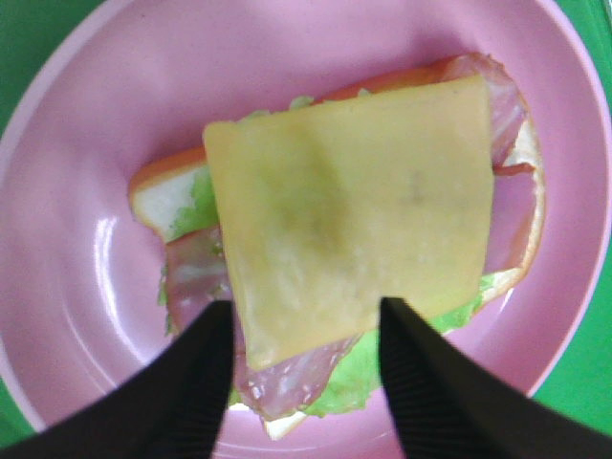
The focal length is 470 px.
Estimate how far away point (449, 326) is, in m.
0.181
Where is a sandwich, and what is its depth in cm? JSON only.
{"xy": [394, 184], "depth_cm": 14.3}
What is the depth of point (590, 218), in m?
0.180
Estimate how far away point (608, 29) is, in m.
0.187
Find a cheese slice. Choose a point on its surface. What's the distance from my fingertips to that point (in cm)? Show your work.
Where the fingertips would meet: pixel (303, 332), depth ≈ 12.1 cm
Cheese slice: pixel (354, 201), depth ≈ 14.1 cm
Ahead = object depth - fingertip depth = 14.1 - 12.1 = 2.0 cm
Right of the fingertips ≈ 1.5 cm
Down from the fingertips ≈ -3.4 cm
Distance = √(ahead² + right² + down²) = √(2.0² + 1.5² + (-3.4)²) = 4.2 cm
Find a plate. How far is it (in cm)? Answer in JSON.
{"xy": [126, 95], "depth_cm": 13.5}
